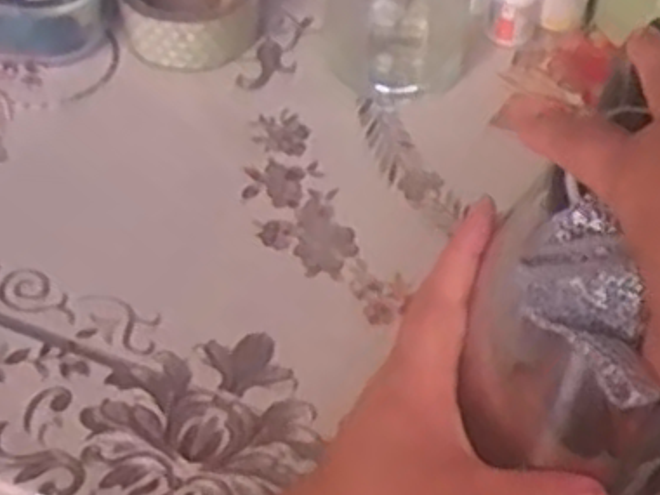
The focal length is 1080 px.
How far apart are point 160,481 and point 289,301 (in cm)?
11.3

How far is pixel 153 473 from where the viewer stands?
503 millimetres

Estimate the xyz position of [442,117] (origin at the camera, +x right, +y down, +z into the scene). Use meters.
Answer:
(0.067, -0.078, 0.644)

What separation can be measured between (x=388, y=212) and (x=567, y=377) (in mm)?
196

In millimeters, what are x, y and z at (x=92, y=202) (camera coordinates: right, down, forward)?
(-125, -24, 590)

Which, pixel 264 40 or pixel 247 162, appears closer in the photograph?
pixel 247 162

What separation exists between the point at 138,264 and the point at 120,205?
0.127 feet

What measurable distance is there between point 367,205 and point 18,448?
0.704 feet

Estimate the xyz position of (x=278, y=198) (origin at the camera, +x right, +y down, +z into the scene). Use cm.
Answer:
(-2.8, -2.7, 60.0)

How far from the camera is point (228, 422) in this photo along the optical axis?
0.519 m

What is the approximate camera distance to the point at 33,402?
523 millimetres

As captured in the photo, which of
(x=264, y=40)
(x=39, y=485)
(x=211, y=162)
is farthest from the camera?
(x=264, y=40)

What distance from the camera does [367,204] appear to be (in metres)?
0.599

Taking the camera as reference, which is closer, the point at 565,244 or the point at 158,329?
the point at 565,244

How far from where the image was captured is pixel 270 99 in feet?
2.125

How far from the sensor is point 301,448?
20.17 inches

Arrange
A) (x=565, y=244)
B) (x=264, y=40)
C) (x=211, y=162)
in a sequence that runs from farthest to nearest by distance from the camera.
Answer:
(x=264, y=40) > (x=211, y=162) > (x=565, y=244)

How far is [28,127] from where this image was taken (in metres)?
0.629

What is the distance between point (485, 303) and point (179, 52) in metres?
0.297

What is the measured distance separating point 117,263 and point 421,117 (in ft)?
0.654

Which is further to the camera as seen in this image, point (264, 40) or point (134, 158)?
point (264, 40)

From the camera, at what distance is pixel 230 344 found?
0.547 meters

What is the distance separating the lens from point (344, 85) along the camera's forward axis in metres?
0.649
